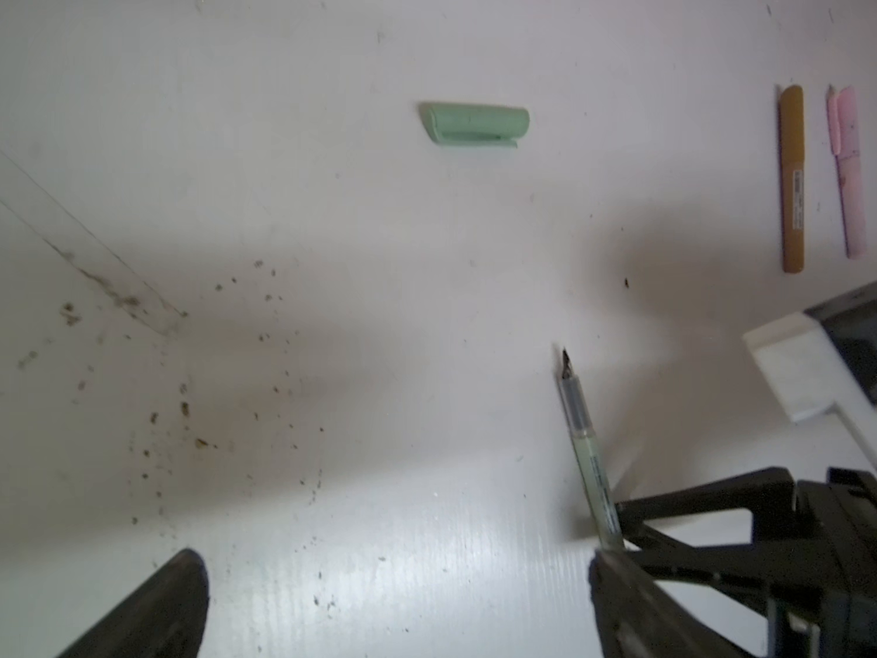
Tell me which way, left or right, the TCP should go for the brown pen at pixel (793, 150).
right
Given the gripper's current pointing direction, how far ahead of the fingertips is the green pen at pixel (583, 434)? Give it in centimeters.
11.0 centimeters
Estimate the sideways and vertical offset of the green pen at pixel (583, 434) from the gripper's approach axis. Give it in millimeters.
right: 102 millimeters, down: 48 millimeters
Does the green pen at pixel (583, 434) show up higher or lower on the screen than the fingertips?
higher
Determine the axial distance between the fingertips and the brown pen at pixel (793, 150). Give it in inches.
10.5 inches
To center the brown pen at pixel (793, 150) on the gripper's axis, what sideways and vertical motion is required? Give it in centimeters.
right: 30.6 centimeters, up: 8.1 centimeters
